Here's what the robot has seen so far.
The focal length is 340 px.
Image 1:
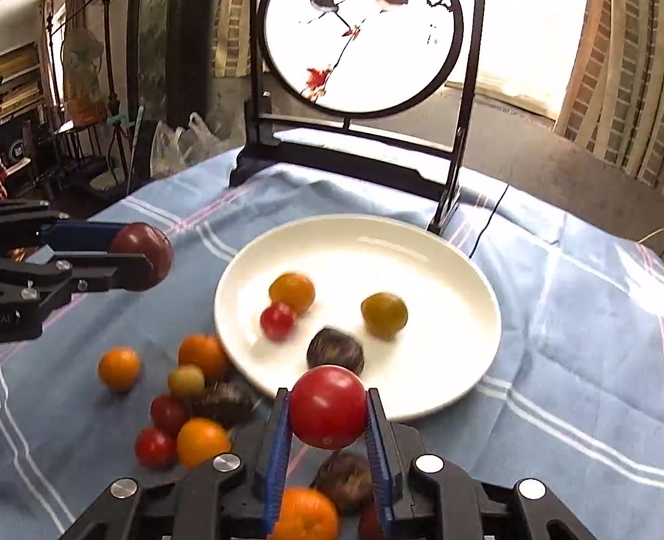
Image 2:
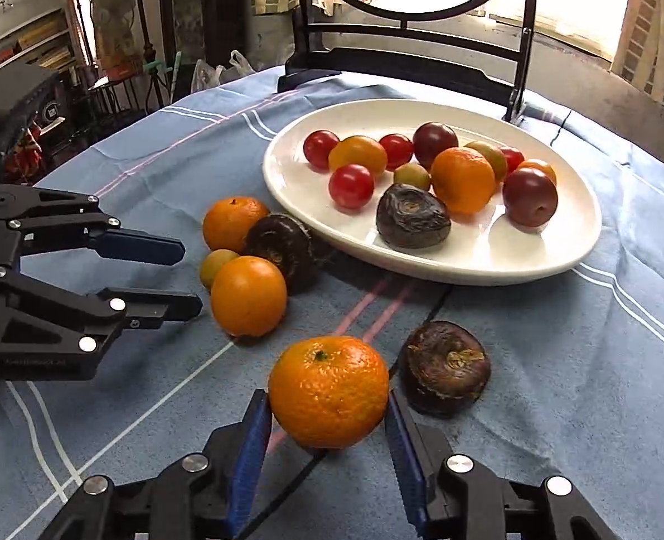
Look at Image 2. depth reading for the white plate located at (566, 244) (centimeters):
18.9
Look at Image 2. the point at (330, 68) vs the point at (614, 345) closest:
point at (614, 345)
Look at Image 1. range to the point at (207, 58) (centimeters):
135.1
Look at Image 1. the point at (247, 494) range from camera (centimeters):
6.4
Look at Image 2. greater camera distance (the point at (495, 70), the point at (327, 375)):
point at (495, 70)
